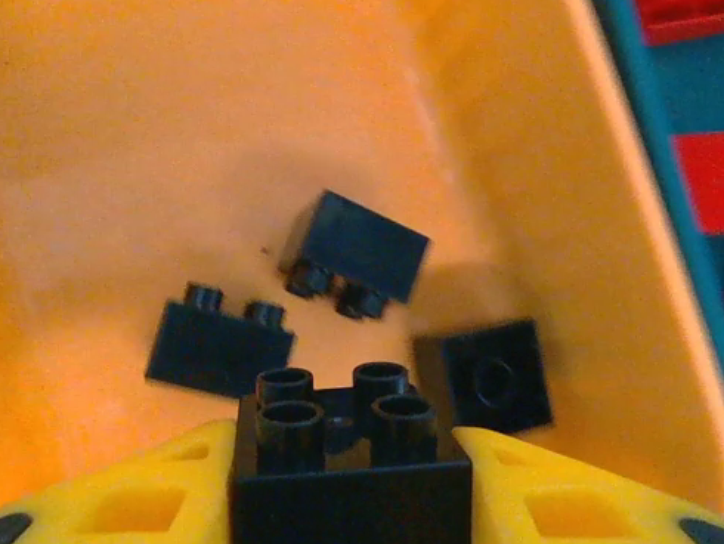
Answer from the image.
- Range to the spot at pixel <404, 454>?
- About 7.7 cm
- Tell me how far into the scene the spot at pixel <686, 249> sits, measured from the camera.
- About 13.7 cm
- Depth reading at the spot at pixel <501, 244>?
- About 18.6 cm
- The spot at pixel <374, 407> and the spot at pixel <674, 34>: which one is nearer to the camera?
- The spot at pixel <374, 407>
